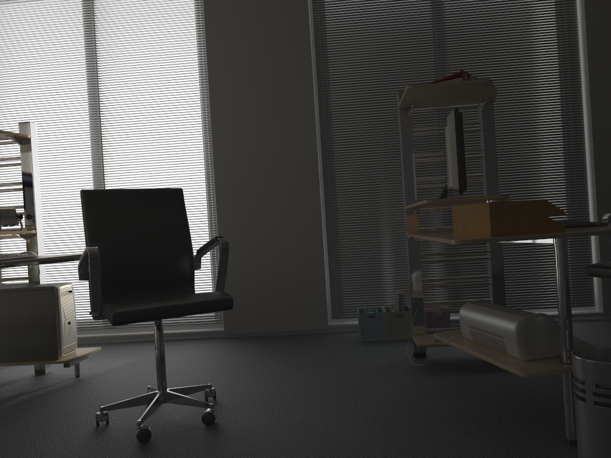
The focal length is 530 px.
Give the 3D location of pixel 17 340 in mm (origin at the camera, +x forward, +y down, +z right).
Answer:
(3033, 641, -1654)

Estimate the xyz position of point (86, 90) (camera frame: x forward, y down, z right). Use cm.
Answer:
(431, -113, -178)

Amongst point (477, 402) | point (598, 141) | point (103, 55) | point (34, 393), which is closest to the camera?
point (477, 402)

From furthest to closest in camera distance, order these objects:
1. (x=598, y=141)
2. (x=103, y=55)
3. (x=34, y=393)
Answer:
(x=103, y=55), (x=598, y=141), (x=34, y=393)

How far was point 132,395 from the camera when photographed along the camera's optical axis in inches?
107

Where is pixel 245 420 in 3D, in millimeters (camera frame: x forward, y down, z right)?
(2244, 813, -254)

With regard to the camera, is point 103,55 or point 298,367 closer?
point 298,367

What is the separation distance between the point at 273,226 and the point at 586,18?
274 centimetres

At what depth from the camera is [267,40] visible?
4012mm

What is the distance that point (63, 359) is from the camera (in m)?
3.01

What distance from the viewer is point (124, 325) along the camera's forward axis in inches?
168

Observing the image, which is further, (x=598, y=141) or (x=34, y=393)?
(x=598, y=141)

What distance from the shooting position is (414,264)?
3094 mm

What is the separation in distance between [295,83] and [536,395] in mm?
2709

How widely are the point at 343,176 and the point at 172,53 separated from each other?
1.71 metres

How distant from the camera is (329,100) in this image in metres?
4.05

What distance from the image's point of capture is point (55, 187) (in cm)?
422

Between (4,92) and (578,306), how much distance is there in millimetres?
4838

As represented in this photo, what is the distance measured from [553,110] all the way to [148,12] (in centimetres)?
318

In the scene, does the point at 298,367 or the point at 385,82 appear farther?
the point at 385,82

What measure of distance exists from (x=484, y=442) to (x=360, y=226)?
2.31 metres

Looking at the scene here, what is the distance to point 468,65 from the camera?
13.0ft

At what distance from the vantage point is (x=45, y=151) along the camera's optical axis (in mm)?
4209
